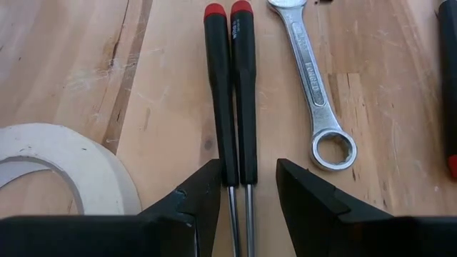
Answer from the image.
how far ahead of the gripper tips is the screwdriver at [215, 21] along its axis
(Unit: centimeters) Just the number.
5.1
How far is the wrench beyond where the jaws currently end, along the gripper axis? (Unit: centimeters) Just the number.
5.0
In the left-right direction, how far is the screwdriver at [215, 21] from the fingers? (Unit: centimeters)
1.9 left
With depth held fixed, what translation aligns the gripper with the wrench? (Unit: centimeters)
3.2 right; 5.7 up
